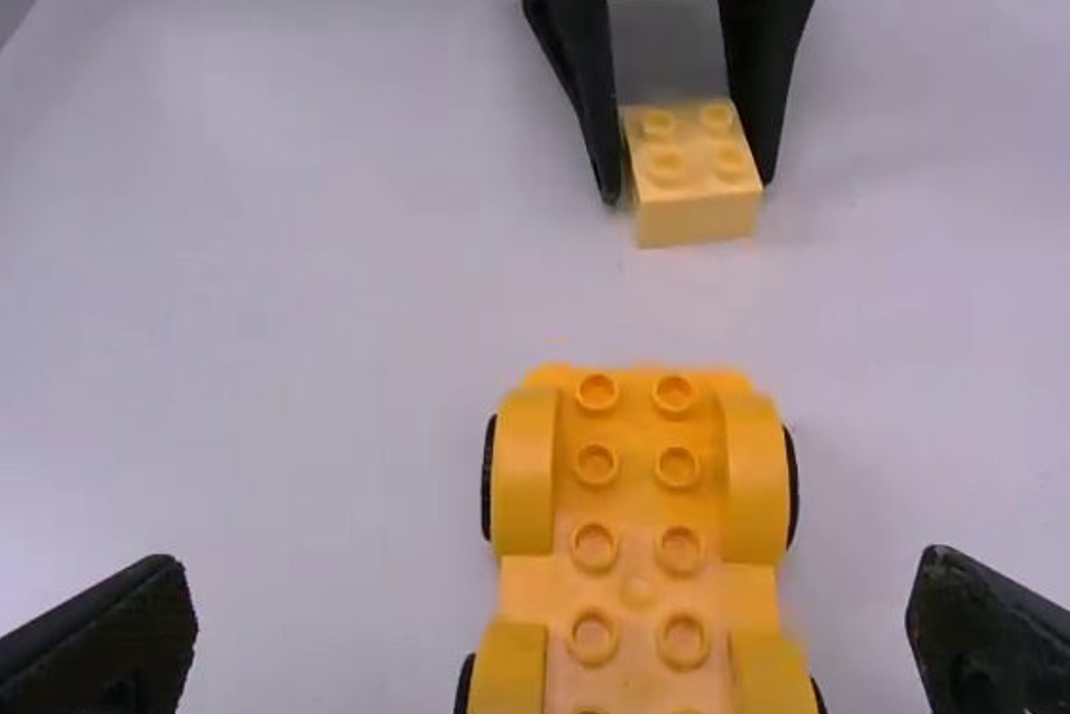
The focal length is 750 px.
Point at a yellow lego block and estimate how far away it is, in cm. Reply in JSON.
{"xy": [699, 187], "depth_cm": 19.1}
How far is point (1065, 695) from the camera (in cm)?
6.7
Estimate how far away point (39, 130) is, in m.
0.247
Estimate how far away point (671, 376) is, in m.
0.155
